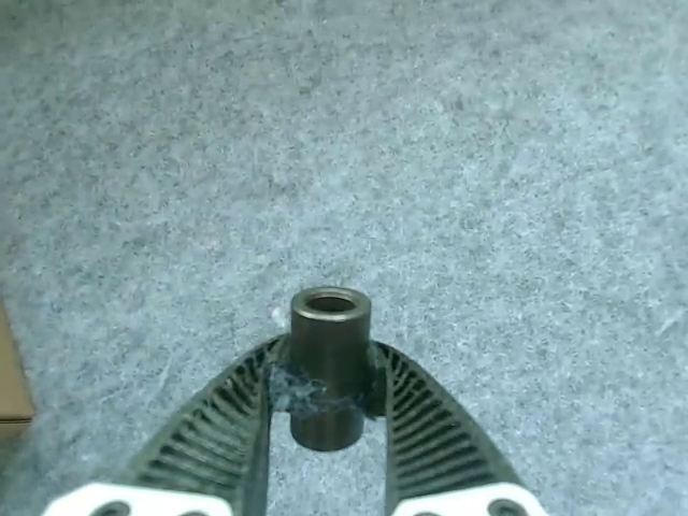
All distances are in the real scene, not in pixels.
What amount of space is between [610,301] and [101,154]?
0.817 feet

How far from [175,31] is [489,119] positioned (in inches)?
7.01

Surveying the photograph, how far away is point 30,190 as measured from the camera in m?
0.247

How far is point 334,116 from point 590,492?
7.60 inches

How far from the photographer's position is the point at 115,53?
0.884 ft

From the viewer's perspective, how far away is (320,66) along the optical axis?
251 mm

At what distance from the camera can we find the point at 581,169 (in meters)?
0.216

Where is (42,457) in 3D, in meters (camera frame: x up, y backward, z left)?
(-0.084, -0.204, 0.132)

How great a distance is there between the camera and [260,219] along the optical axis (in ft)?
0.743

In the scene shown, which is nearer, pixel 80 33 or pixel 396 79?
pixel 396 79

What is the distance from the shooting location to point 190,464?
0.273 feet

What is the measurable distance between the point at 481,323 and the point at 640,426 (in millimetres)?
68

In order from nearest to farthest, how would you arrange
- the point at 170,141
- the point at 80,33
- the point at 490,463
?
the point at 490,463 < the point at 170,141 < the point at 80,33

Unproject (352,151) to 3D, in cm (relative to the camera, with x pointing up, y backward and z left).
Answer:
(5.1, -23.2, 0.2)

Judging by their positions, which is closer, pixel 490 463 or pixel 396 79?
pixel 490 463

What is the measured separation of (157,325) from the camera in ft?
0.709

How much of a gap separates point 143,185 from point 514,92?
0.610 ft

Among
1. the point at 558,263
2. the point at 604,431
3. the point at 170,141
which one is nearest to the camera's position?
the point at 604,431

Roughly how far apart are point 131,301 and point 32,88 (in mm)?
145

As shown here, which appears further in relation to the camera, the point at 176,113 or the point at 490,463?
the point at 176,113

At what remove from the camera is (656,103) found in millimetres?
223

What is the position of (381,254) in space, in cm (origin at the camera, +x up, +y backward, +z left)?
(0.2, -21.4, -1.1)

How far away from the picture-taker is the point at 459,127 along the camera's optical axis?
230mm
